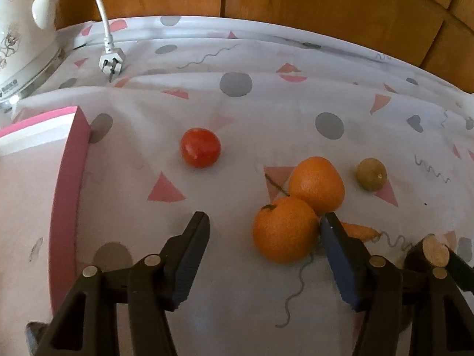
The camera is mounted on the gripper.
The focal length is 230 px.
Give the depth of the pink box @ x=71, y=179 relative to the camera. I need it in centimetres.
About 11.2 centimetres.

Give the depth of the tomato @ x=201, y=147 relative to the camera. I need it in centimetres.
About 14.7 centimetres.

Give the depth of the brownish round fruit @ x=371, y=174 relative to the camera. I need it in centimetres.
About 16.7 centimetres.

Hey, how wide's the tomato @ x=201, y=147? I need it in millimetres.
About 29 millimetres.

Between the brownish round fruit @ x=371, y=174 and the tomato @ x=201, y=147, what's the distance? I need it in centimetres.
About 13.2 centimetres.

